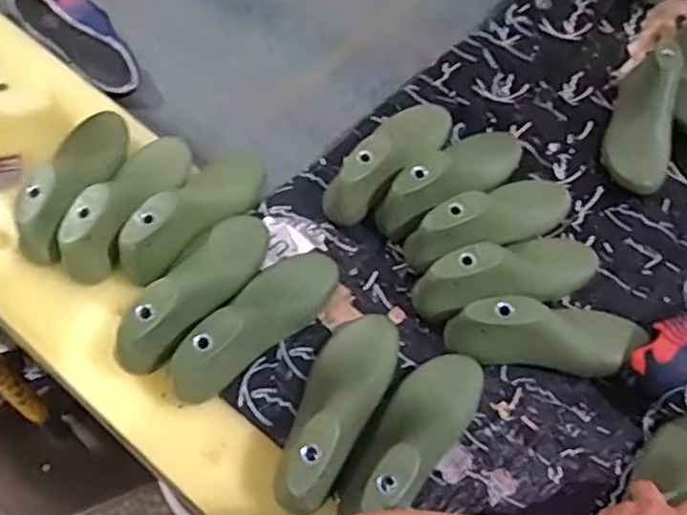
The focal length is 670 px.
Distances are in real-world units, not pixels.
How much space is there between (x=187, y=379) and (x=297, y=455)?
12.8 centimetres

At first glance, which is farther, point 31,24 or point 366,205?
point 31,24

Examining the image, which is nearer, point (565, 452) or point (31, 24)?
point (565, 452)

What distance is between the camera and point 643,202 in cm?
84.3

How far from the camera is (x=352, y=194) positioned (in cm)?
71.9

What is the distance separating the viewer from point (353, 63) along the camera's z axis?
0.953 meters

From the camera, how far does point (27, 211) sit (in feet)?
2.170

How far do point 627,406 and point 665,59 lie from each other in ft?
1.566

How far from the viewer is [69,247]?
0.651 m

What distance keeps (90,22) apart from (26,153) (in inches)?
9.10

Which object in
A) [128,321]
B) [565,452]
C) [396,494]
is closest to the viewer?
[396,494]

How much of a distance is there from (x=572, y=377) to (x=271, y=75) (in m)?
0.604

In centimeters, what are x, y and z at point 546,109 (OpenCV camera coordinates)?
(27.0, -19.6, 92.0)

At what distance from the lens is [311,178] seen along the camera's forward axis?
801 millimetres

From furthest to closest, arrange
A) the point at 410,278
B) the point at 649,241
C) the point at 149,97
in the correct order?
the point at 149,97
the point at 649,241
the point at 410,278

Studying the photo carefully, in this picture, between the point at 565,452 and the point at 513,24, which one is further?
the point at 513,24

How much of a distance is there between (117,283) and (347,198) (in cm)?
25.7

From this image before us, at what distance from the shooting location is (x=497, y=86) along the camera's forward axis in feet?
3.027

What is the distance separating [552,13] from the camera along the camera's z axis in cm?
104.7

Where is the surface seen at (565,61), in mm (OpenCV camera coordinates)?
(311, -272, 974)

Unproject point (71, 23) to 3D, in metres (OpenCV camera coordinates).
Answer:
(-0.358, -0.305, 0.902)

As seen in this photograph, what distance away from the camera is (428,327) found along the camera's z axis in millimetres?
708
